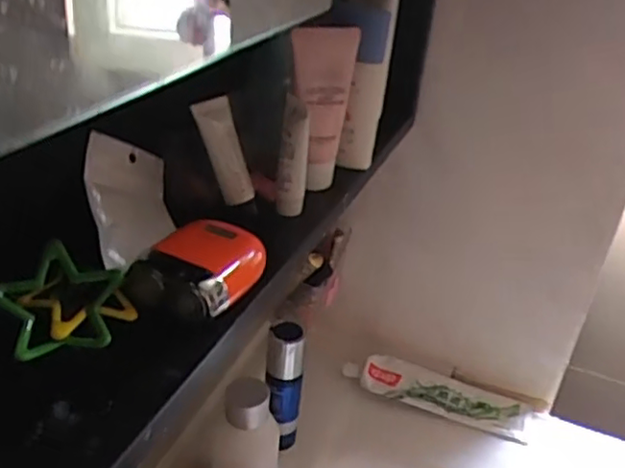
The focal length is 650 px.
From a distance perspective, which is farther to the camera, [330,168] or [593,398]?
[593,398]

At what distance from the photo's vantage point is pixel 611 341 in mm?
1056

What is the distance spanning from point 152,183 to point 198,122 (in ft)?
0.146

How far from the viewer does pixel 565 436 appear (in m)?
0.676

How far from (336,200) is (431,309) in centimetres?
32.6

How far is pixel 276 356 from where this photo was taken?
0.583 meters

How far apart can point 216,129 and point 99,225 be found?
9.0 centimetres

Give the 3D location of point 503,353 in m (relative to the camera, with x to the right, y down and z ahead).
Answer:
(0.211, 0.132, 0.715)

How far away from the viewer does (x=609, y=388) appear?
1.093 meters

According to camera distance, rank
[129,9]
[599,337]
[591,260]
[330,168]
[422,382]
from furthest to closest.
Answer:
[129,9], [599,337], [422,382], [591,260], [330,168]

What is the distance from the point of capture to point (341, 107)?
1.382 feet

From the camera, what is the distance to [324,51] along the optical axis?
1.308ft

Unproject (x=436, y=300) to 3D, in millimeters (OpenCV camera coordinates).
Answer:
(137, 74, 719)

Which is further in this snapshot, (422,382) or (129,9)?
(129,9)

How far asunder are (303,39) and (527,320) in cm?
44.0

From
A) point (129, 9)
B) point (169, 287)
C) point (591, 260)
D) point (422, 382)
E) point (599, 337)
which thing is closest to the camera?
point (169, 287)

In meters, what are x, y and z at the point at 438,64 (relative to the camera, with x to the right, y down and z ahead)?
(0.114, -0.153, 0.587)

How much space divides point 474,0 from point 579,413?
85.1 centimetres

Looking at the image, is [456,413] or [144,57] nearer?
[456,413]

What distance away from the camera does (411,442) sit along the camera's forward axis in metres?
0.655

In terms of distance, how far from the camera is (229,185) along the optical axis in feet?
1.250

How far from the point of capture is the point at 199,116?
36.8cm

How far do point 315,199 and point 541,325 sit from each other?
1.236 ft
